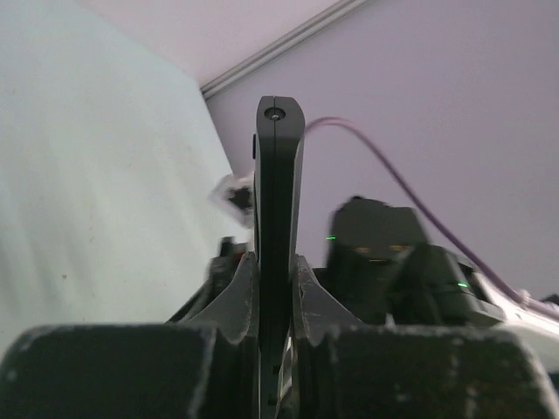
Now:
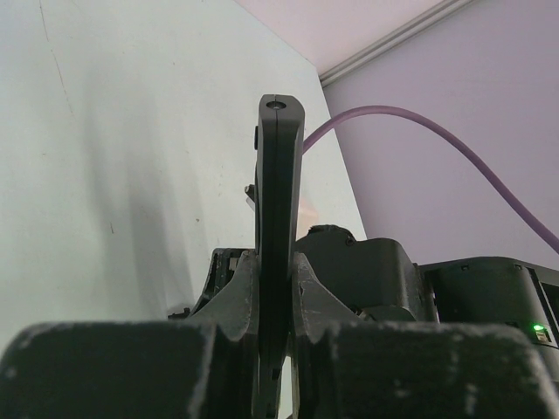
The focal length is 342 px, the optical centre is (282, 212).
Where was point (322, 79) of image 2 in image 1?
[204, 92]
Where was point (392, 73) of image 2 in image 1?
[273, 86]
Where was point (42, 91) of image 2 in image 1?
out of view
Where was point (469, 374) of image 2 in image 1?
on the gripper
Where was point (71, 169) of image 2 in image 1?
out of view
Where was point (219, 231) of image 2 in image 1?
[97, 284]
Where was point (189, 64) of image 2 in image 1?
[38, 91]
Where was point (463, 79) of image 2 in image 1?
[336, 92]
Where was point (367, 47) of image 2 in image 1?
[246, 60]
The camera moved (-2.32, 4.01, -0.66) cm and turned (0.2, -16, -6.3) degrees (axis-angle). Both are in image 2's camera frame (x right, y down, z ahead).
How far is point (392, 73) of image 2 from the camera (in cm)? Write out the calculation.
Match in image 1: (273, 86)
Lens distortion: small
Corrected for the turn = (273, 86) rotated by (-0.2, 16, 6.3) degrees = (385, 88)
Parallax in y = 88 - 73 = 15 px
Pixels from centre = 88 - 212 = -124 px
Depth = (focal length × move down - pixels from centre × move ahead) / parallax = (342 × 4.01 - (-124) × (-0.66)) / 15 = (1371.42 - 81.84) / 15 = 1289.58 / 15 = 86.0 cm
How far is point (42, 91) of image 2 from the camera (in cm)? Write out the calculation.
Match in image 1: out of view, so can't triangulate
Depth by eye ≈ 29.2 cm
